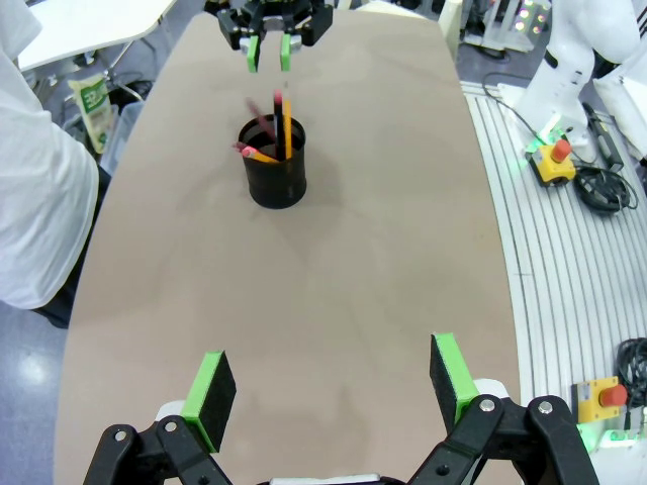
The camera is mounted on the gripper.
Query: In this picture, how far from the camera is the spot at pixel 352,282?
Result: 45.7 cm
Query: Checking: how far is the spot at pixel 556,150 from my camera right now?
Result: 64.1 cm
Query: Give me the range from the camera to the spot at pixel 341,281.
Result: 45.8 cm
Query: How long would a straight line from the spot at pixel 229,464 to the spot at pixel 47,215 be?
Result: 48.1 cm
